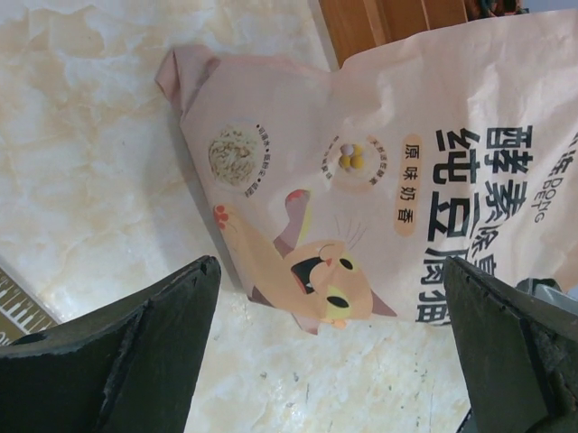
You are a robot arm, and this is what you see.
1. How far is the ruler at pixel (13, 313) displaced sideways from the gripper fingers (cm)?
Roughly 17.0 centimeters to the left for the ruler at pixel (13, 313).
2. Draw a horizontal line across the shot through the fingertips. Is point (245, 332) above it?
No.
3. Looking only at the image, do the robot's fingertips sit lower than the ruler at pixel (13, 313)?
No.
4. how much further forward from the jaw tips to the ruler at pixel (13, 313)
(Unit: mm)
Roughly 12 millimeters.
